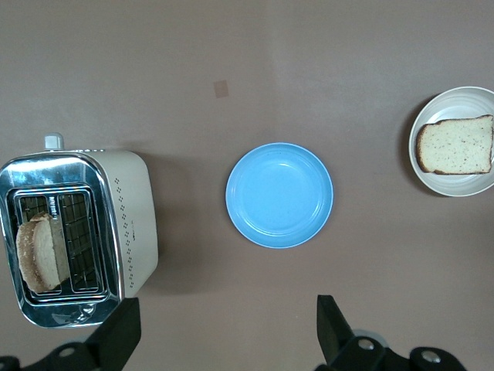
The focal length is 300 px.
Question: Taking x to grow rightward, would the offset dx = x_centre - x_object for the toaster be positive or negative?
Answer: positive

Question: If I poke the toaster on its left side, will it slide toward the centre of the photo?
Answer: yes

